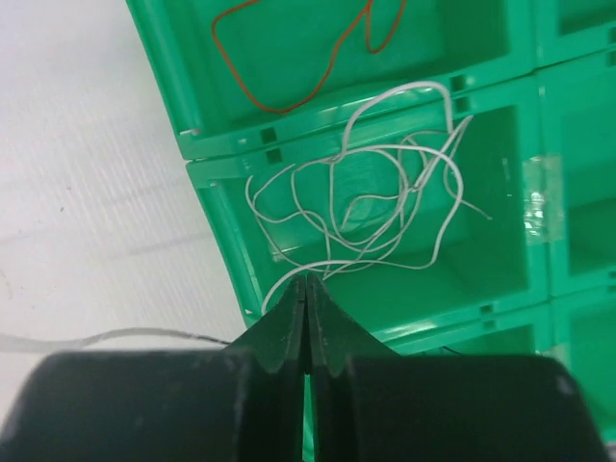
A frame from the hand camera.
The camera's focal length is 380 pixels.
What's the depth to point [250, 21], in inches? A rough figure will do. 9 in
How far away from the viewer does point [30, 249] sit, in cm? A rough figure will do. 27 cm
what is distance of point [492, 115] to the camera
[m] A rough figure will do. 0.20 m
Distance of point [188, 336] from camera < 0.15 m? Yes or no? No
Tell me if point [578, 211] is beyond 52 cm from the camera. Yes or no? No
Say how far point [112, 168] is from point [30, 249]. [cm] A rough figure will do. 9 cm
